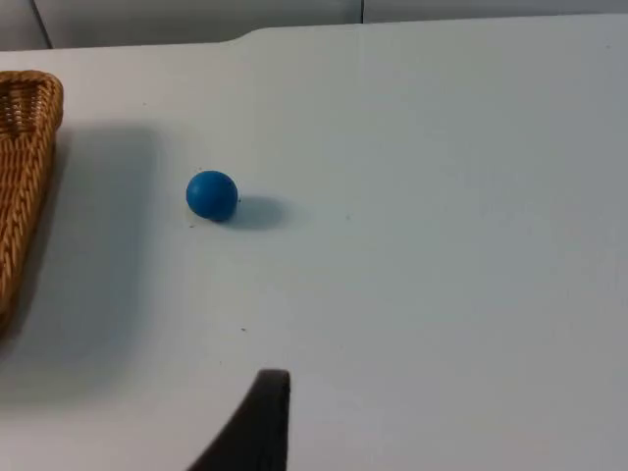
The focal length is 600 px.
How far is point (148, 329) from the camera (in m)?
0.442
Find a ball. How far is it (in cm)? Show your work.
Position in the image: (213, 194)
Opposite edges: (188, 187), (236, 203)
Size in pixels = sqrt((236 - 188)^2 + (203 - 187)^2) = 51 px
Physical size: about 4.1 cm
Distance = focal length * physical size / size in pixels = 600 * 4.1 / 51 = 48.2 cm
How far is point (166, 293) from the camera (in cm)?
46.3
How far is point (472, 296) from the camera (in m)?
0.453
